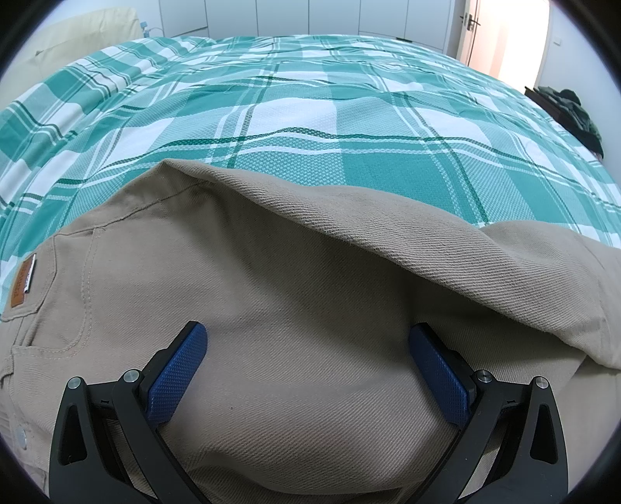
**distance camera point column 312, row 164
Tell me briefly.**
Close to 5.7in.

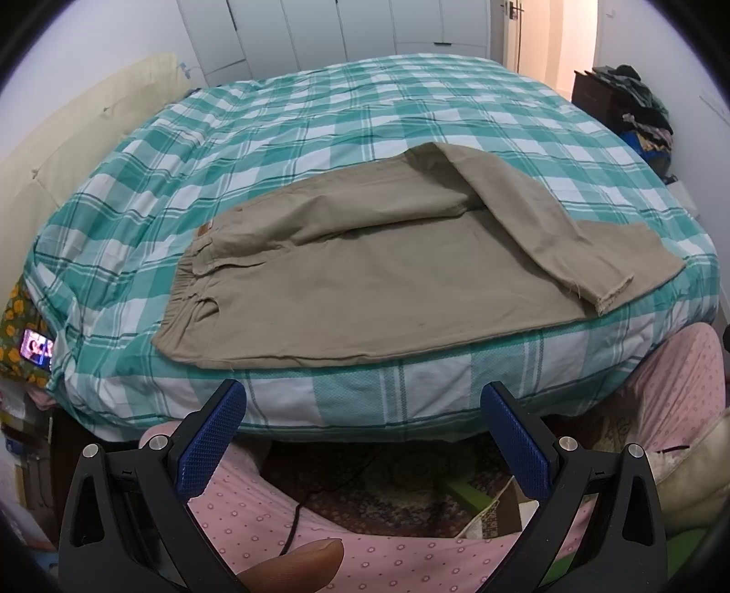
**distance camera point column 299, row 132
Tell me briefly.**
Close to 26.0in.

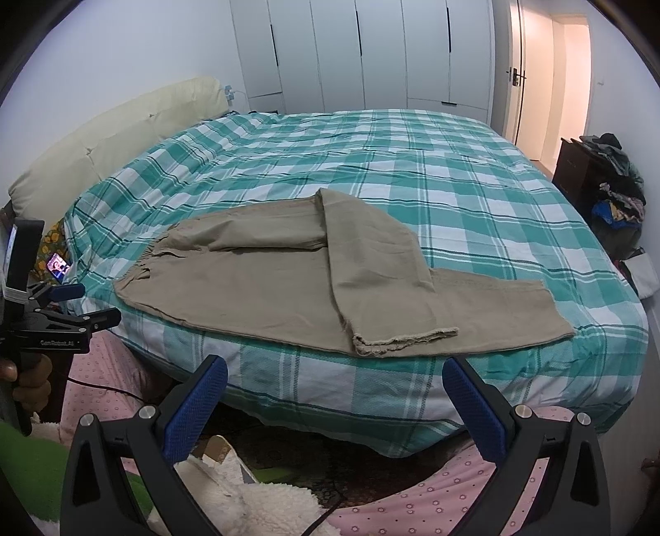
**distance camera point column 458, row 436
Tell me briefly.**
Close to 12.5in.

